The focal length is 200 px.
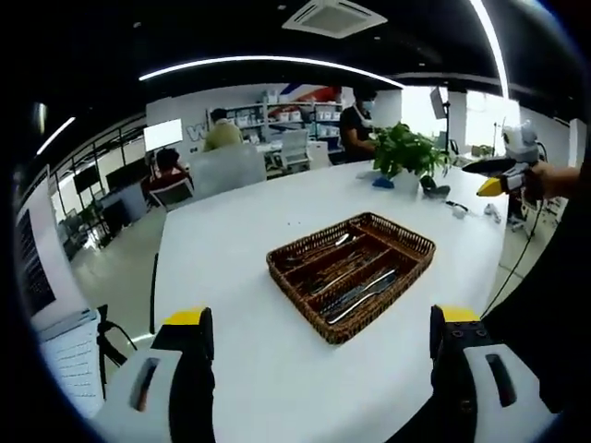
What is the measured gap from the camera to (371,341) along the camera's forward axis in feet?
0.941

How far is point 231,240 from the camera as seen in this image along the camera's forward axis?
58.8 centimetres

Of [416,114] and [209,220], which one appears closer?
[209,220]

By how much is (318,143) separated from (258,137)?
7.320 ft

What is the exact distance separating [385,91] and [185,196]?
6261mm

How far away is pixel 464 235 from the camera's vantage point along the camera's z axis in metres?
0.526

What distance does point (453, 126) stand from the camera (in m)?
3.664

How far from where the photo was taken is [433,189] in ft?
2.508

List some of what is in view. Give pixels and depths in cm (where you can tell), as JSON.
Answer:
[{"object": "wicker cutlery tray", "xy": [406, 268]}, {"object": "potted plant", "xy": [406, 153], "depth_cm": 73.1}, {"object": "white bench", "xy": [231, 239], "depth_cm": 59.2}]

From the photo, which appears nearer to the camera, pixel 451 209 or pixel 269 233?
pixel 269 233

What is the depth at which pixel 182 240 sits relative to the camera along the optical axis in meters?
0.601

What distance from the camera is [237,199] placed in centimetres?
90.3

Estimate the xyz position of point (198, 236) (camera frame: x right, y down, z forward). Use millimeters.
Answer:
(-417, 36, 618)

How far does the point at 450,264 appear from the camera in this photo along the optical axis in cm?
42.2

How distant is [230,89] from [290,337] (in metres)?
5.285

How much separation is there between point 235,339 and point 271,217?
48.5cm

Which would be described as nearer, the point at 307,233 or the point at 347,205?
the point at 307,233

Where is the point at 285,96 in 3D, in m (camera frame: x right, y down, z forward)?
(-0.736, -3.507, 4.359)
